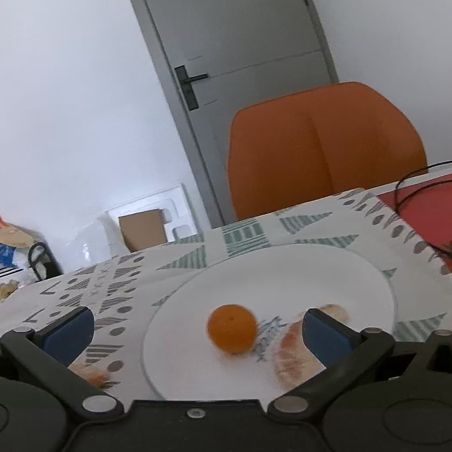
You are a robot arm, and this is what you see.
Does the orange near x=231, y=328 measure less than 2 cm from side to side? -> No
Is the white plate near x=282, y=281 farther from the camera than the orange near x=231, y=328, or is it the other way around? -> The white plate
